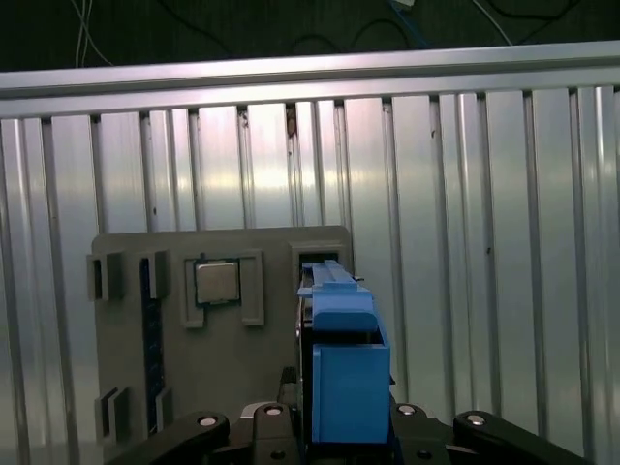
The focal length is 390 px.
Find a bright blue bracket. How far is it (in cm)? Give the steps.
Pixel: (350, 372)
Edges: (313, 356), (389, 348)
Apparent size = √((389 − 313)² + (356 − 348)²) = 76 px
Physical size ≈ 2.1 cm
Distance from the camera = focal length × physical size / apparent size = 390 × 2.1 / 76 = 10.8 cm
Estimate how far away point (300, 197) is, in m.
0.321
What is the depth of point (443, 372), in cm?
32.6
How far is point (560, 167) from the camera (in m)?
0.325
